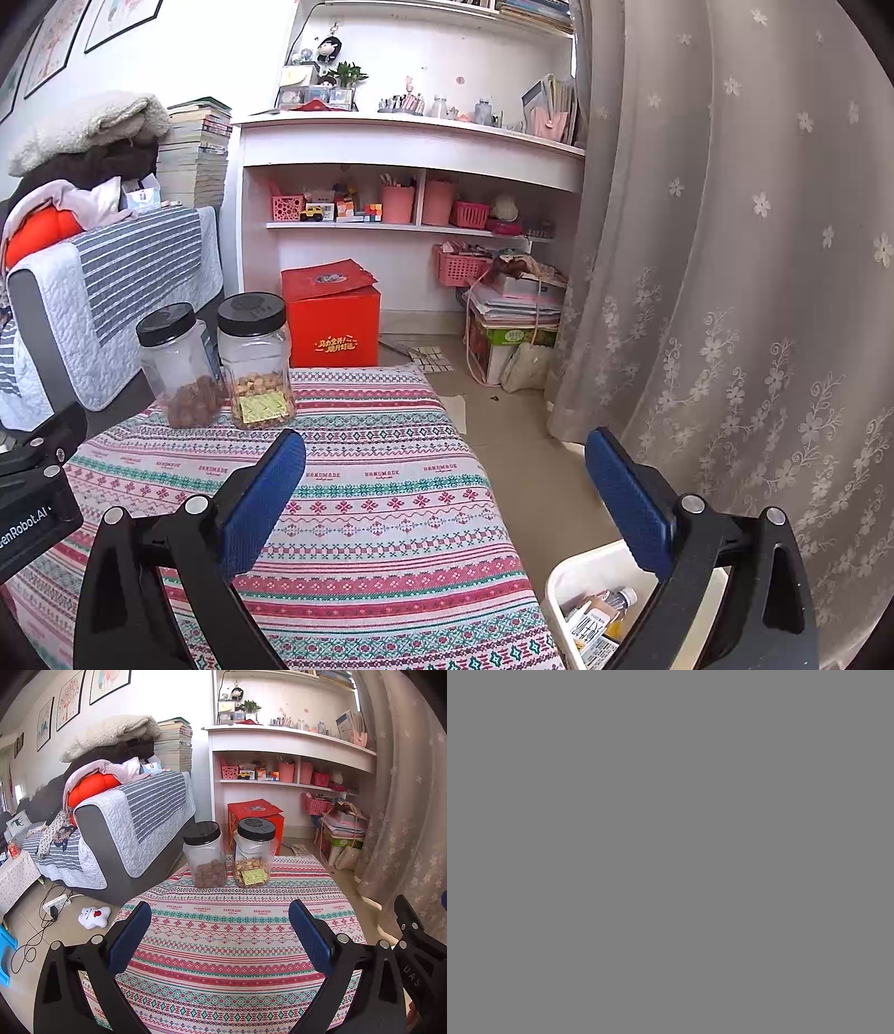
The depth of the sofa at (117, 826) is 46.4 cm.
Measured from the camera, the spot at pixel (160, 926) is 35.2 cm away.
Of the striped patterned cloth at (223, 939) and the spot at pixel (152, 850), the camera is farther from the spot at pixel (152, 850).
